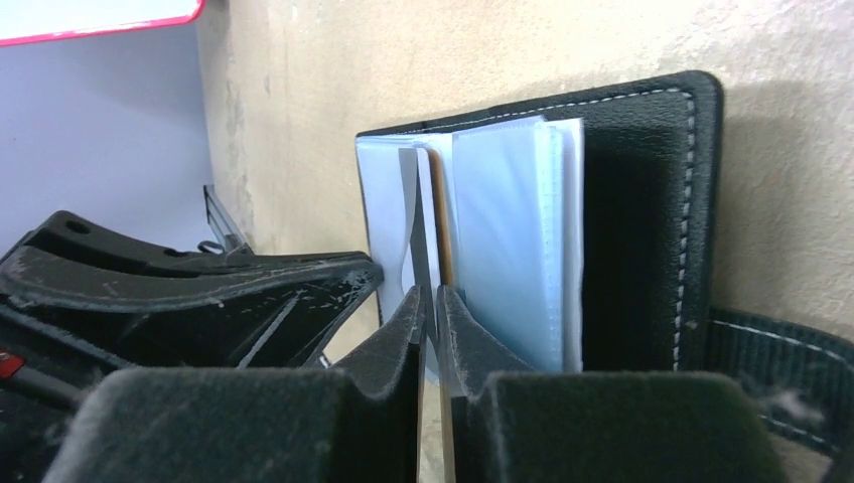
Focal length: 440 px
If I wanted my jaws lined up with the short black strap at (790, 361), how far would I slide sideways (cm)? right by 6.6
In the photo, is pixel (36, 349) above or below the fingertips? below
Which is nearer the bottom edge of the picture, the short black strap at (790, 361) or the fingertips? the short black strap at (790, 361)
